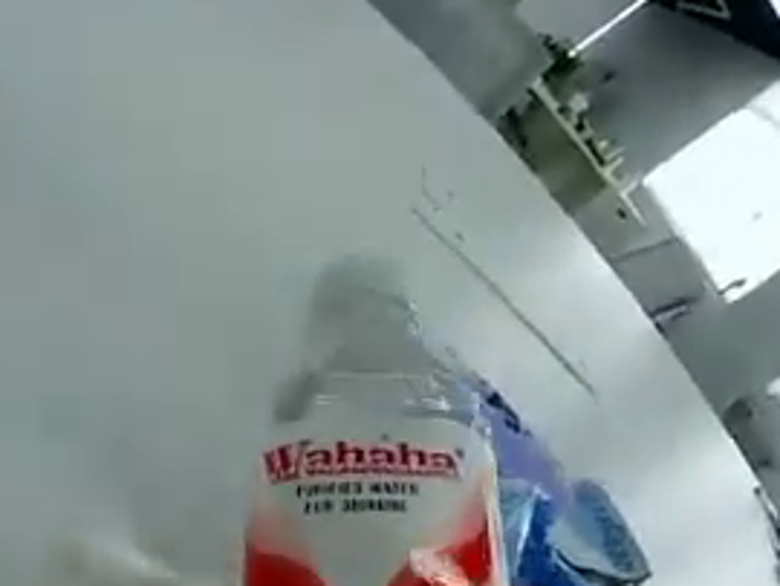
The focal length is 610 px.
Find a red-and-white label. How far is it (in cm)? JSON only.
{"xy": [374, 555], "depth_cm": 9.5}
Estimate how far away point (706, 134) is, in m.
4.085
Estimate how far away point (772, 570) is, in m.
1.017
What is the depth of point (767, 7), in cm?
368.7
